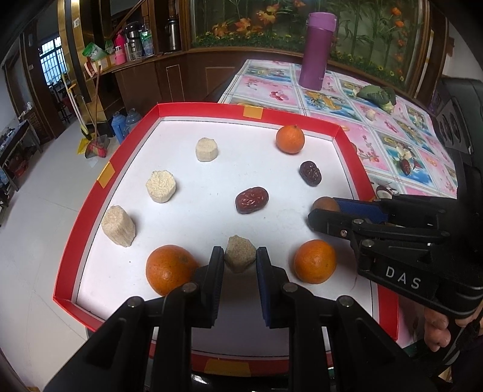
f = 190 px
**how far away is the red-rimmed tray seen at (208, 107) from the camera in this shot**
About 8.7 in

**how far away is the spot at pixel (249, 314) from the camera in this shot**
About 4.3 in

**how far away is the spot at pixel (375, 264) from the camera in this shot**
About 2.7 in

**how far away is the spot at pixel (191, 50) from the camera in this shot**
About 37.8 in

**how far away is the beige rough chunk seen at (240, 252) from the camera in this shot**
About 4.6 in

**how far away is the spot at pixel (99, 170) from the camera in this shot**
About 51.2 in

